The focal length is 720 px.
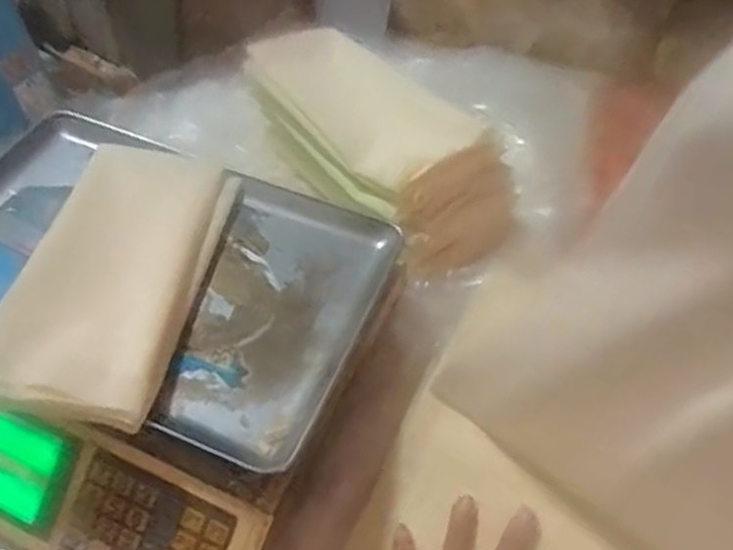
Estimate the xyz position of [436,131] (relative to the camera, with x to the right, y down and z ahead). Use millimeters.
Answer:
(66, -139, 720)

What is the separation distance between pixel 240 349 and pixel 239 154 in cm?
30.8

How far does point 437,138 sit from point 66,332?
0.411 metres

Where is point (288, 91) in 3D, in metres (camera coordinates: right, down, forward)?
(-0.075, -0.173, 0.680)

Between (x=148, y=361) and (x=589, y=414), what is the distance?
0.856 ft

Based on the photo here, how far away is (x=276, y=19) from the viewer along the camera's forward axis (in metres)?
0.914

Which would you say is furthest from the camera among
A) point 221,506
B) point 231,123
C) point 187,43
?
point 187,43

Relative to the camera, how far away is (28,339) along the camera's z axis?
43.2 cm

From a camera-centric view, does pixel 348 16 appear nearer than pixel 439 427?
No

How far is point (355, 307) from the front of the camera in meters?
0.507

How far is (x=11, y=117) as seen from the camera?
0.700 m

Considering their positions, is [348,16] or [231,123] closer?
[231,123]

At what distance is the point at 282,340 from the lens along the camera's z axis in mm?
496

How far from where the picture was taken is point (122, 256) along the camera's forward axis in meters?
0.499

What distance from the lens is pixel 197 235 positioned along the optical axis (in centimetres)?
53.4

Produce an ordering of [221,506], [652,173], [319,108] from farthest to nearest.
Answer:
[319,108]
[221,506]
[652,173]

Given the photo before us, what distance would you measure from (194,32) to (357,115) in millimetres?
293

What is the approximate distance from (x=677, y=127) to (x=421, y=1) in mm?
676

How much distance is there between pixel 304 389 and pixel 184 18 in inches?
22.60

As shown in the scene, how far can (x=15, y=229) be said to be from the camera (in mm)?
540

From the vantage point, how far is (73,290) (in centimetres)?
47.0

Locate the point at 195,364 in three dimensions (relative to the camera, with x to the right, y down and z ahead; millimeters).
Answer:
(-114, 60, 469)
